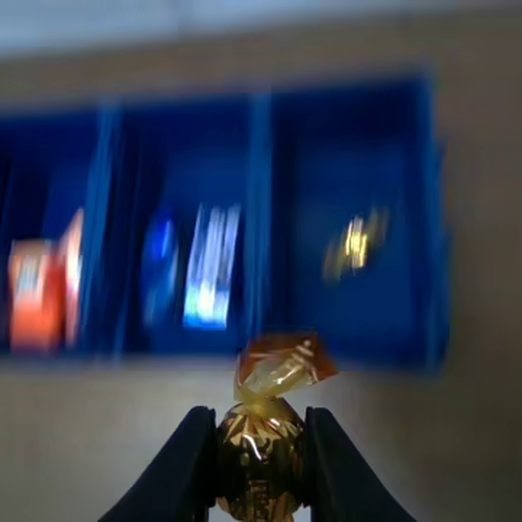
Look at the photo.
<question>how long is the thing, the gold candy at [353, 247]
[millimetres]</question>
<answer>63 millimeters</answer>
<question>So which is further, the gold-wrapped candy at [267, 413] or the gold candy at [353, 247]?</question>
<answer>the gold candy</answer>
<question>gripper aperture needed for the gold candy at [353, 247] in millimetres?</question>
<answer>25 millimeters</answer>
<question>Checking: how far is the blue three-compartment tray from my camera right now in millimetres?</question>
<answer>246 millimeters</answer>
